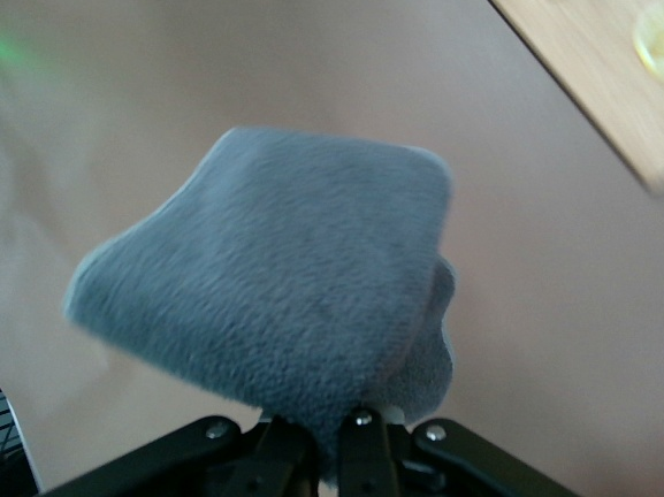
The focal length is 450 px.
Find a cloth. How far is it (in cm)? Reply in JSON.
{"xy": [288, 278], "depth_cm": 12.1}
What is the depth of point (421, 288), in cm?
12.8
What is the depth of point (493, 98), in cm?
42.9
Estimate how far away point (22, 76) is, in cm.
67.7
